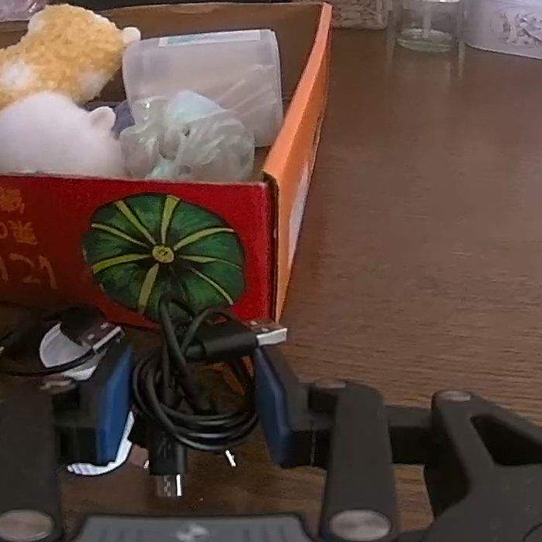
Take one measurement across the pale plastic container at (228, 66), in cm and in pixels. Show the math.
Real span ≈ 8.3 cm
Edge pixels: (126, 96), (281, 86)
Span in the image = √((281 - 126)² + (96 - 86)²) = 155 px
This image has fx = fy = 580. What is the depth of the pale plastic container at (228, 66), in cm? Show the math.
Depth = focal length · real span / span in the image = 580 · 8.3 / 155 = 31.1 cm
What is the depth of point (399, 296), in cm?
22.7
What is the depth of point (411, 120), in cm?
35.8
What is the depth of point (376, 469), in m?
0.07
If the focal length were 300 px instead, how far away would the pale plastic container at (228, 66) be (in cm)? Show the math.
Depth = focal length · real span / span in the image = 300 · 8.3 / 155 = 16.1 cm
